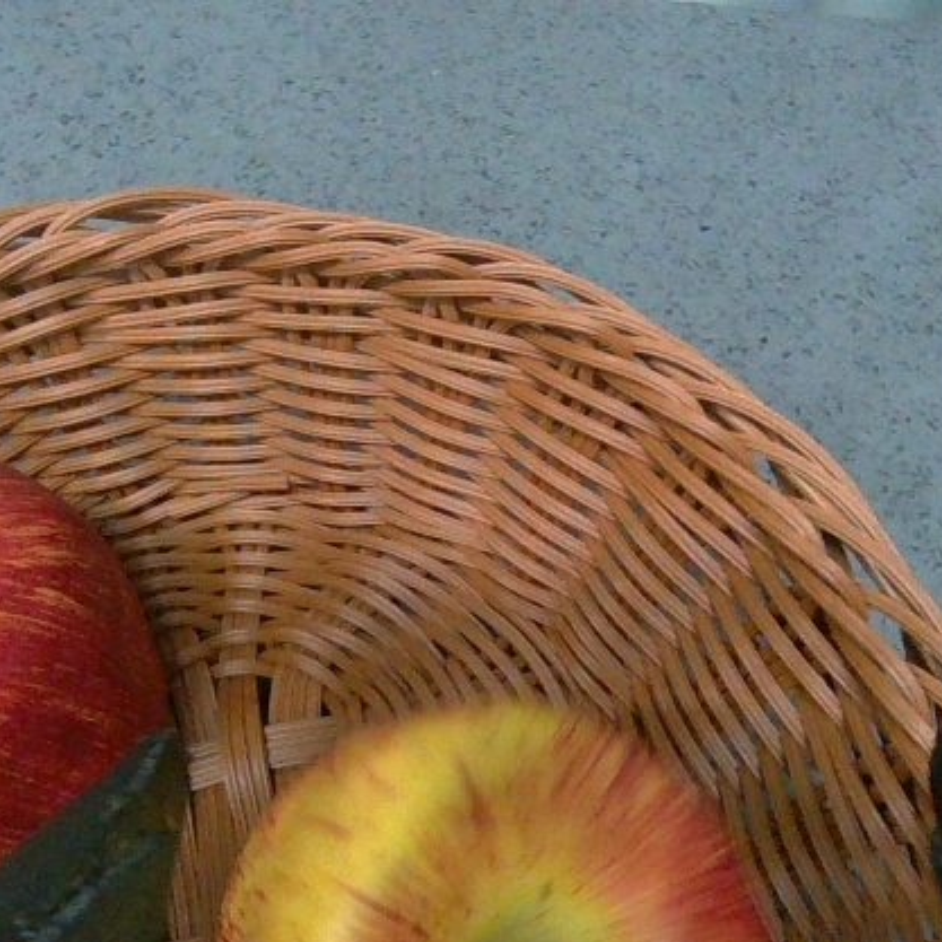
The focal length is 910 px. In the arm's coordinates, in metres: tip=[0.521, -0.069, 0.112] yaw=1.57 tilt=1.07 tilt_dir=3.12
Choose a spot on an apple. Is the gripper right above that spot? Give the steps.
Apple: at (500, 902)
Spot straight below the gripper: (533, 762)
Offset right in the picture ≈ -0.004 m
Offset up in the picture ≈ -0.015 m
Picture right, in the arm's axes = (cos(yaw), sin(yaw)) = (cos(1.57), sin(1.57)) = (0.001, 1.000)
Picture up, in the arm's axes = (-sin(yaw), cos(yaw)) = (-1.000, 0.001)
Move = offset right × picture right + offset up × picture up = -0.004 × (0.001, 1.000) + (-0.015) × (-1.000, 0.001) = (0.015, -0.004) m
New position = tip + move = (0.521, -0.069) + (0.015, -0.004) = (0.536, -0.073) m
Distance to move = √(0.015² + (-0.004)²) = 0.016 m
Lined up (within 0.02 m)? 0.016 < 0.02, so yes
